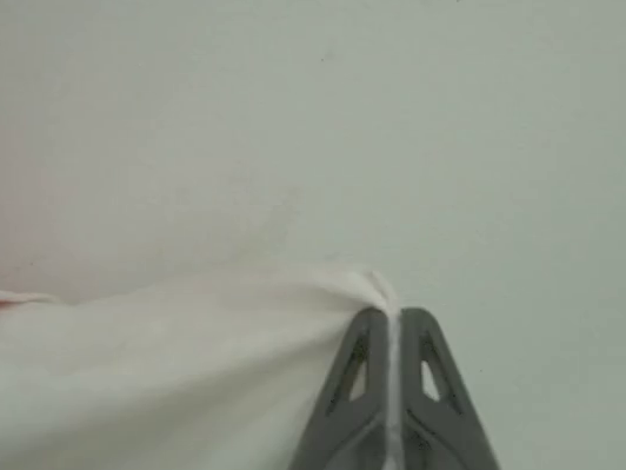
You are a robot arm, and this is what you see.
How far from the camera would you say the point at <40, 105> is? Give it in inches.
The depth is 5.9 inches.
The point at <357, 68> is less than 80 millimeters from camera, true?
no
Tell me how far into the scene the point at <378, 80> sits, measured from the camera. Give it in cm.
It's about 15.9 centimeters away.
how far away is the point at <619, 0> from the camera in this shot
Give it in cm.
I'd say 18.0 centimeters.
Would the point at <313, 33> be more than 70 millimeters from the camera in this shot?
yes
